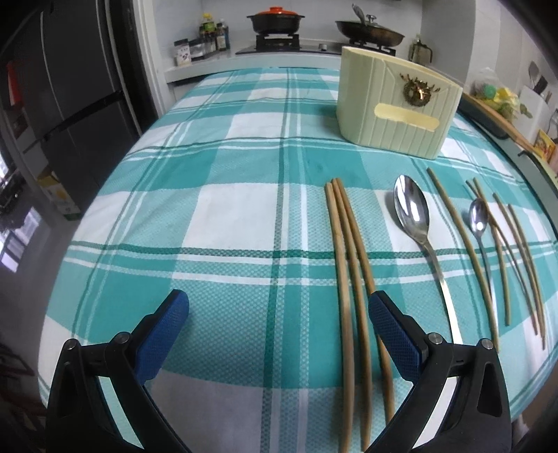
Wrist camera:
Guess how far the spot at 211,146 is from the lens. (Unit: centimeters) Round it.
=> ~26 cm.
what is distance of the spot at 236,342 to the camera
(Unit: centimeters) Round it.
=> ~12 cm.
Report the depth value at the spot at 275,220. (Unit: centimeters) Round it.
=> ~18 cm.
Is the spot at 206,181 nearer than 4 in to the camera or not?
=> No.
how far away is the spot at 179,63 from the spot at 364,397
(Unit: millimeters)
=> ~932 mm.
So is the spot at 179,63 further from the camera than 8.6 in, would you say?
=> Yes.
